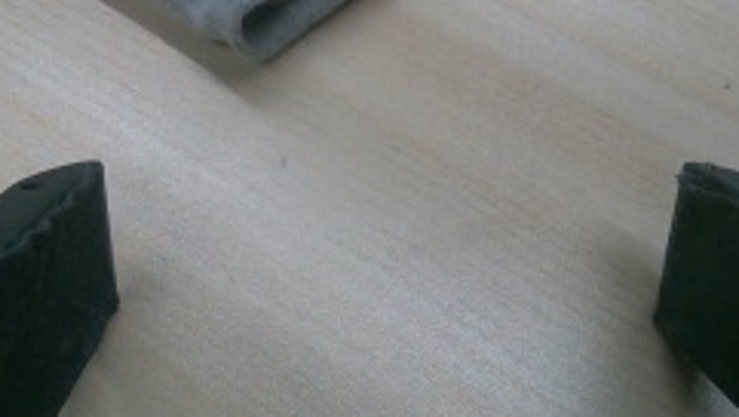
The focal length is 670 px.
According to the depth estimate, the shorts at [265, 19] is 12.3 centimetres from the camera.
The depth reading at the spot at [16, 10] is 12.6 centimetres.
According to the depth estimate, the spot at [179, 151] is 11.6 centimetres from the camera.
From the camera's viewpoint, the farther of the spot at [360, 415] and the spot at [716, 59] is the spot at [716, 59].
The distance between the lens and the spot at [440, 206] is 11.4 centimetres.
